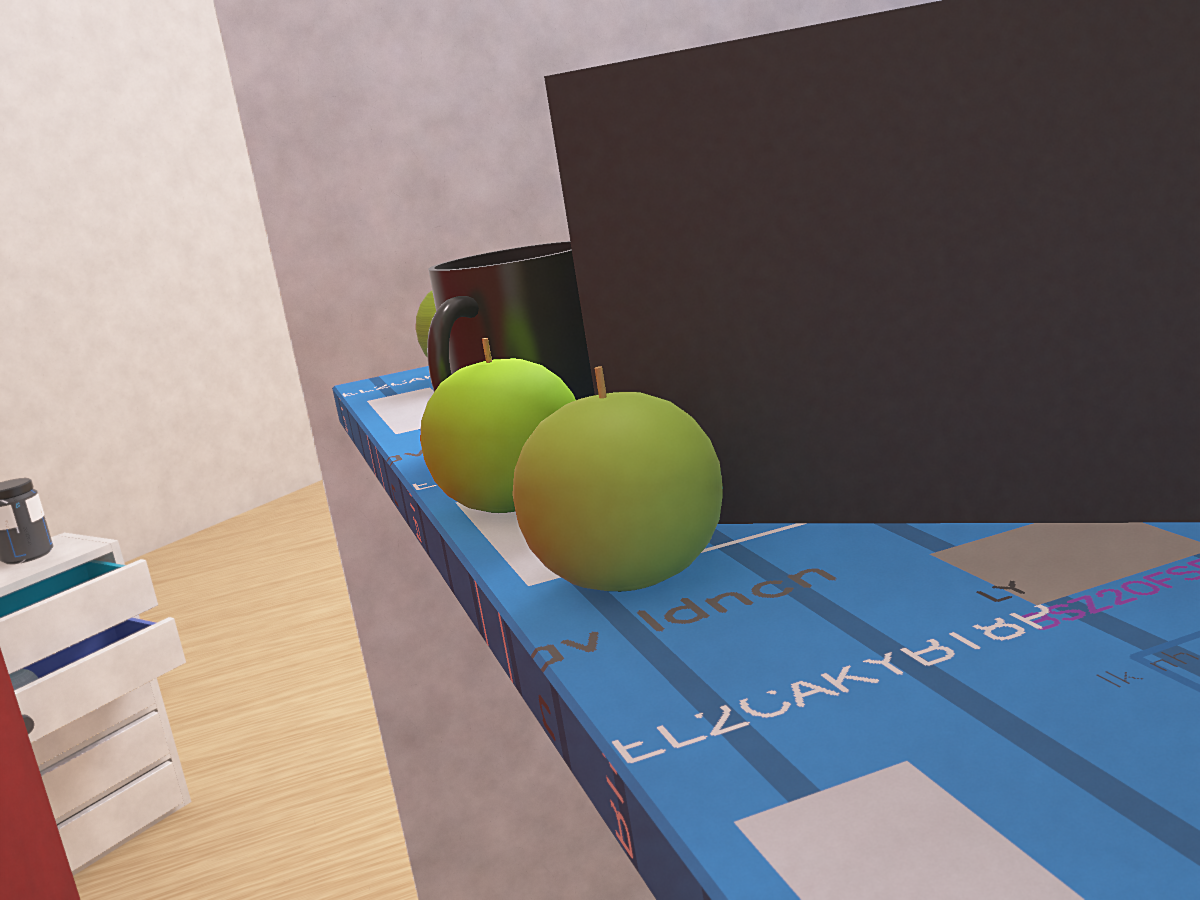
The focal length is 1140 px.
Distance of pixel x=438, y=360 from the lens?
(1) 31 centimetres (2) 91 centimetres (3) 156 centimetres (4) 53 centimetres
(4)
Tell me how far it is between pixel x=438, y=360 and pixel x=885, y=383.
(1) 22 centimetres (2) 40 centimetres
(1)
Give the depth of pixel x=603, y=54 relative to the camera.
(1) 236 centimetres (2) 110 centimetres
(2)
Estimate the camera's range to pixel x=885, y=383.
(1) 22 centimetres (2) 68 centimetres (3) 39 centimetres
(3)
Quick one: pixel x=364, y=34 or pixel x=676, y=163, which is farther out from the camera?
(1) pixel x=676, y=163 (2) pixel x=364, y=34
(2)
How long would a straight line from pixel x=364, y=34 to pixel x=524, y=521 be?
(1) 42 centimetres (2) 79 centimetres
(2)
